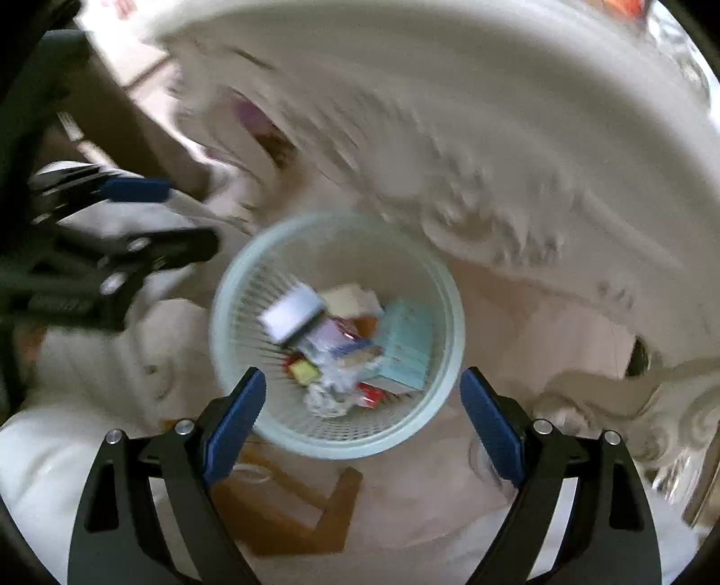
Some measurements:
Operator: I'd like the distance from the camera to the teal box at column 405, row 344. [metres]
Robot: 0.264 m.
Operator: Need the farther of the spot at pixel column 598, row 259 and the spot at pixel column 414, row 210 from the camera.
Robot: The spot at pixel column 414, row 210.
Operator: Less than 0.3 m from the camera: is that where the spot at pixel column 396, row 115 is?
Robot: Yes.
Operator: For this image, is the spot at pixel column 227, row 427 less than 0.16 m away from the camera?
Robot: Yes.
Operator: How far does the spot at pixel column 503, row 301 lie from the point of view of this shot, in metres?
Robot: 0.492 m.
Operator: How much distance lies between the spot at pixel column 503, row 301 and the teal box at column 405, row 344, point to point, in metres?
Robot: 0.328 m.
Operator: In this image, is the spot at pixel column 381, row 123 over 0.29 m away from the camera?
Robot: No.
Operator: What's the as-the-crow-flies distance from the spot at pixel column 376, row 149 to the spot at pixel column 598, row 259, in metres?
Robot: 0.173 m.
